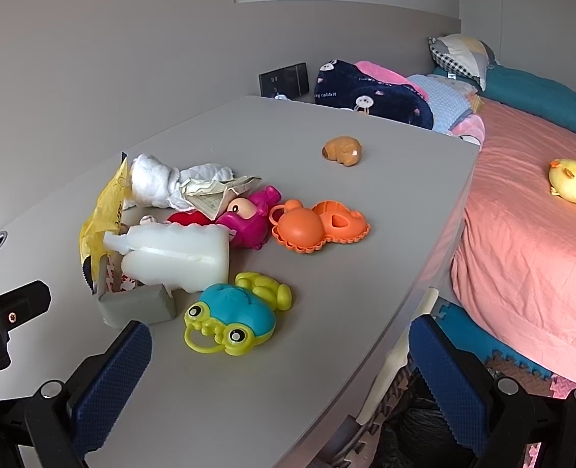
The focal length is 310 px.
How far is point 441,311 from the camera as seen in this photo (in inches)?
40.33

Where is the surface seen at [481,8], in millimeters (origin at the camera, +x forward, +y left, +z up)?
(1778, -1689, 1945)

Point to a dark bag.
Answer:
[409, 459]

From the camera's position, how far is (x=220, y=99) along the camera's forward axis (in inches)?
23.80

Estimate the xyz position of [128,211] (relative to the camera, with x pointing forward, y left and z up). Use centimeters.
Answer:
(32.8, 18.3, 2.6)

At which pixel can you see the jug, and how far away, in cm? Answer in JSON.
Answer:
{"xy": [175, 254], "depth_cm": 22.0}

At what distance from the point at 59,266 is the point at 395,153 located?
0.42 m

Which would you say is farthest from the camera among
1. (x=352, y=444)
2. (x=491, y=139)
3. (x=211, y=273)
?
(x=491, y=139)

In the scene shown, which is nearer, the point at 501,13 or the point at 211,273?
the point at 211,273

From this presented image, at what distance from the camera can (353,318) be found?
207mm

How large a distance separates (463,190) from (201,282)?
295 mm

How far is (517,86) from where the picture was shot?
131.0 centimetres

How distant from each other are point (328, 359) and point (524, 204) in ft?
2.83

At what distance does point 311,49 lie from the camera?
29.52 inches

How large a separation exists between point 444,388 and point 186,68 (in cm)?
61.5

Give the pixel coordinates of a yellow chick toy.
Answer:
(574, 182)

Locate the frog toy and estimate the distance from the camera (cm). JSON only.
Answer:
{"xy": [231, 317], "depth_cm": 18.2}

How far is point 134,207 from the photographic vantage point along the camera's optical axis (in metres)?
0.34

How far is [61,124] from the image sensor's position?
0.38 metres

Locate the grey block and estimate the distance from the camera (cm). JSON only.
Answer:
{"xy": [135, 306], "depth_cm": 19.4}

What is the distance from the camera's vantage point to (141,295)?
0.632ft

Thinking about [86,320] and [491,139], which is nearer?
[86,320]
